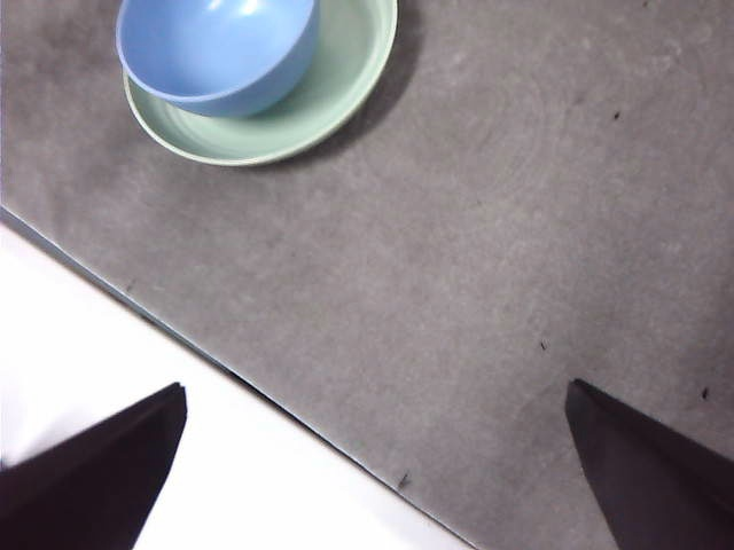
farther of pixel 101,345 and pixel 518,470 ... pixel 101,345
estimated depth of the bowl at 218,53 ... 15.1 in
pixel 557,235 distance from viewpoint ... 12.0 in
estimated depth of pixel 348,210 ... 13.2 in
